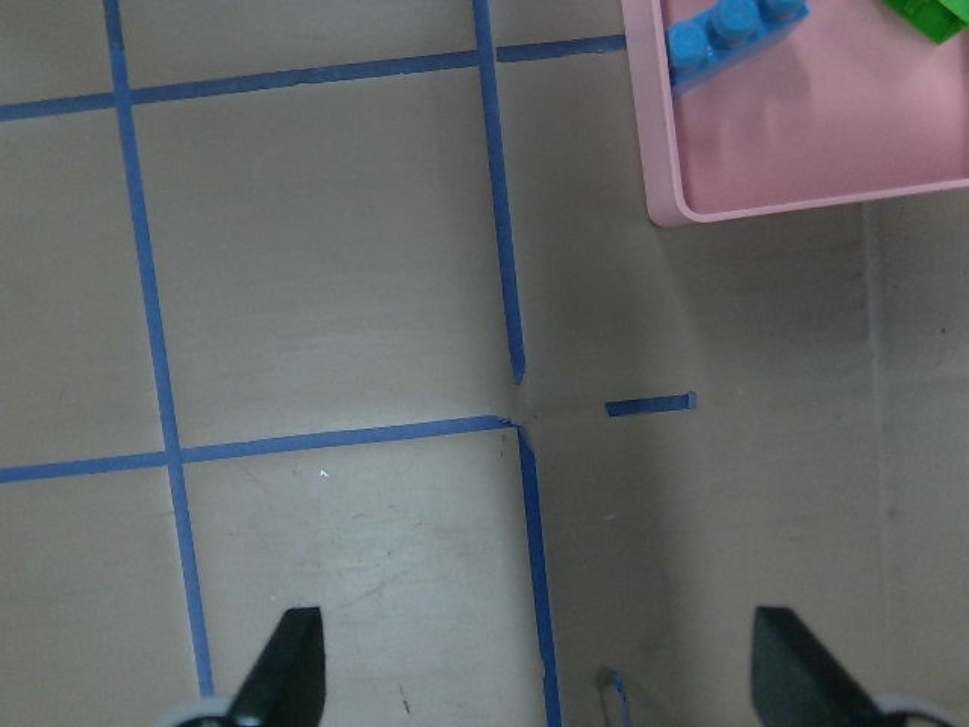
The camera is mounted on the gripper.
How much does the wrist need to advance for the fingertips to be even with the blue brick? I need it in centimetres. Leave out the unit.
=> 26.4
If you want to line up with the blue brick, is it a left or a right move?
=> right
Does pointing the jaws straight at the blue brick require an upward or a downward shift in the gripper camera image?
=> up
